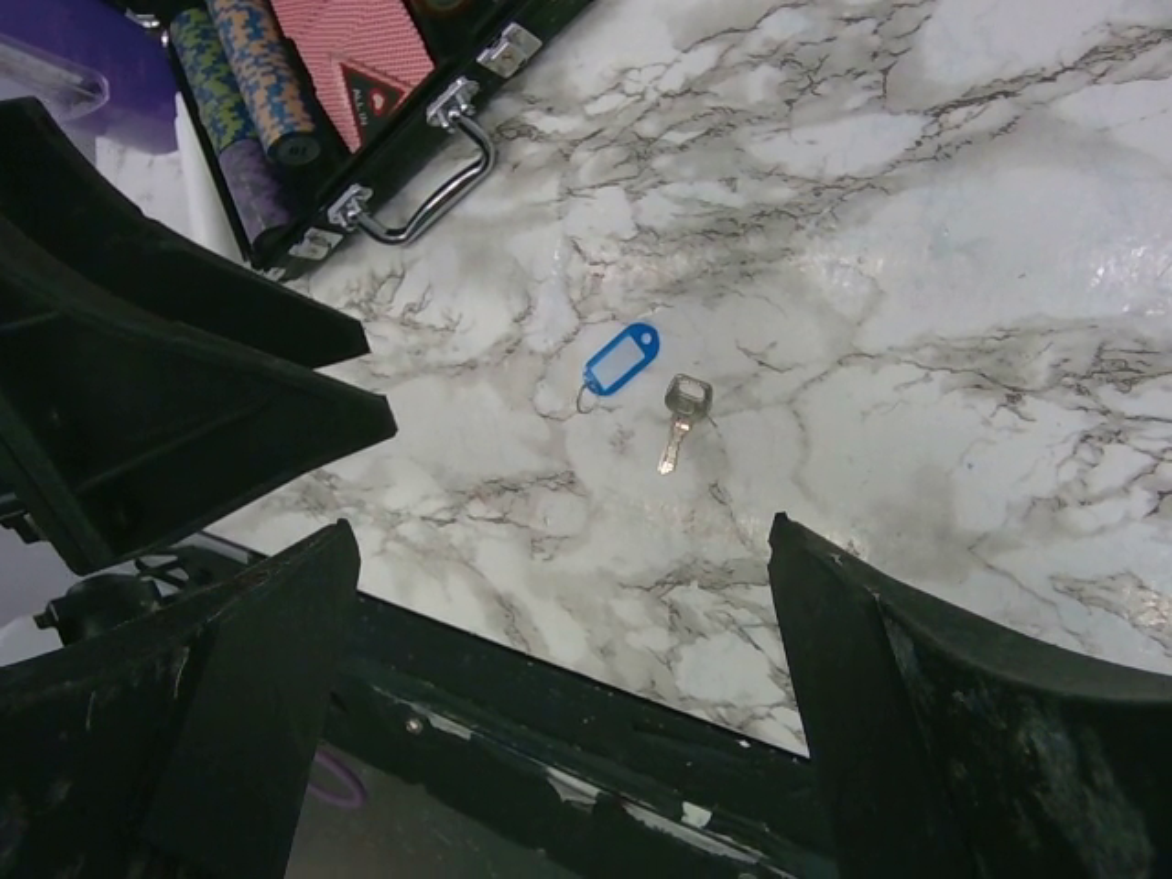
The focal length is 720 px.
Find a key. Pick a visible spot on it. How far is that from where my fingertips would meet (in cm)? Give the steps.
Where the fingertips would meet: pixel (561, 538), depth ≈ 14.9 cm
Key: pixel (689, 394), depth ≈ 36.9 cm
Ahead = object depth − fingertip depth = 36.9 − 14.9 = 22.0 cm
Right of the fingertips ≈ 5.6 cm
Down from the fingertips ≈ -4.5 cm
Distance = √(ahead² + right² + down²) = √(22.0² + 5.6² + (-4.5)²) = 23.1 cm
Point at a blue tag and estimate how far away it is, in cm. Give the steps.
Pixel: (632, 348)
Edges: (589, 387), (654, 331)
Span in the image = √((654 − 589)² + (387 − 331)²) = 86 px
Real span ≈ 4.8 cm
Depth = focal length × real span ÷ span in the image = 720 × 4.8 ÷ 86 = 40.2 cm
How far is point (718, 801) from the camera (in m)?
0.38
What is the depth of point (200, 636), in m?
0.09
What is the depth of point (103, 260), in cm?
22.0
